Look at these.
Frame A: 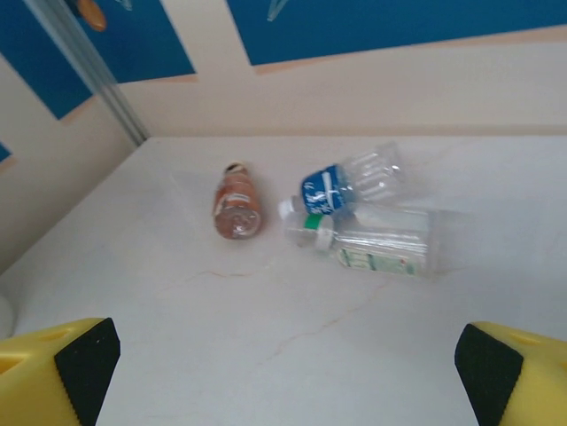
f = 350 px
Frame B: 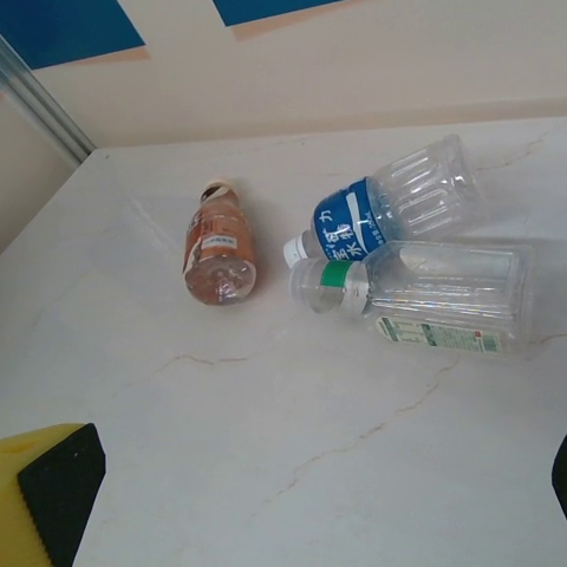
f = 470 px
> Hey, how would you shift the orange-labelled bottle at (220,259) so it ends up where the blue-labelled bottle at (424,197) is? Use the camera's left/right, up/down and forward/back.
Right by 14.9 cm / up by 4.0 cm / back by 4.2 cm.
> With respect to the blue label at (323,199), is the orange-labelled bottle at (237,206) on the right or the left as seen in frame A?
Left.
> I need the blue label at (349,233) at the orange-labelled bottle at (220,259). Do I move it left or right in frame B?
Left.
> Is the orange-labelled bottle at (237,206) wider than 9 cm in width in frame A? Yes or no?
No.
